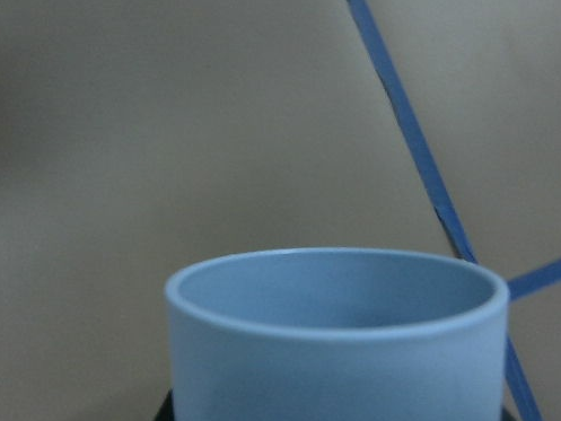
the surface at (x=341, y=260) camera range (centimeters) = 19
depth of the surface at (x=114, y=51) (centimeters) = 24
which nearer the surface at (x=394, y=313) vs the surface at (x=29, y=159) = surface at (x=394, y=313)
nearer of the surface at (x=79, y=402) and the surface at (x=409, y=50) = surface at (x=79, y=402)
